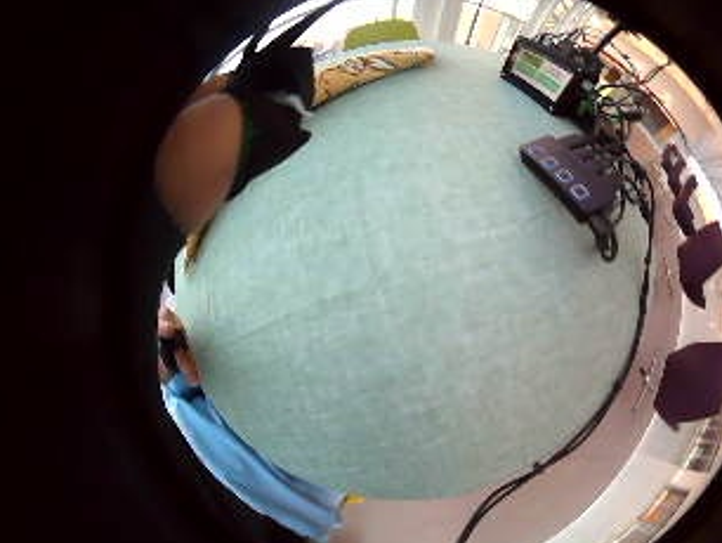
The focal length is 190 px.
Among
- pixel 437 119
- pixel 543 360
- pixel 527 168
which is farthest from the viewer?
pixel 437 119

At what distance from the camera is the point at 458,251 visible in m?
0.118

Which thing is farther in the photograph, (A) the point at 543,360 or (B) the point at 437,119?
(B) the point at 437,119

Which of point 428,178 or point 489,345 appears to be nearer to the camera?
point 489,345

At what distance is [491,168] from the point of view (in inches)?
4.76

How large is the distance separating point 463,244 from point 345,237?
0.085 meters

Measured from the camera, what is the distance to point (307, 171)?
169mm

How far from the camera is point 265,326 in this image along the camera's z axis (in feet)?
0.497

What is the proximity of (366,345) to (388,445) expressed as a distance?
0.272 feet

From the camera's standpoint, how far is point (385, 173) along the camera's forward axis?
0.476 ft

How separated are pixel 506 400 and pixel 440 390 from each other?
0.052 metres

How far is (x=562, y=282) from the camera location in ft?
0.289

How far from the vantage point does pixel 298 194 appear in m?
0.165

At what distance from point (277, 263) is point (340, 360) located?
91mm

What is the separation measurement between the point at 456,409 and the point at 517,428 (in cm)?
6.0

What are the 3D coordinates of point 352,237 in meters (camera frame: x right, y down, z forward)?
(-0.007, -0.024, 0.141)

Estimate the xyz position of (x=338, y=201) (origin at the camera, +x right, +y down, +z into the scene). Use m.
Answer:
(-0.020, -0.055, 0.151)

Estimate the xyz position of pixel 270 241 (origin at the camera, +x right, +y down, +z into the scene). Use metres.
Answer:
(-0.083, -0.026, 0.164)

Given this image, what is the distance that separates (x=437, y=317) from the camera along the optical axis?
0.114 metres

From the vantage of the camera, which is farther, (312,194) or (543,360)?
(312,194)

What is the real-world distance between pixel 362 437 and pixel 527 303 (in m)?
0.162

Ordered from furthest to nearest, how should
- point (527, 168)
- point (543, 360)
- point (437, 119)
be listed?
point (437, 119), point (527, 168), point (543, 360)

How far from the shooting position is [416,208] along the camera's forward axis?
0.433 feet
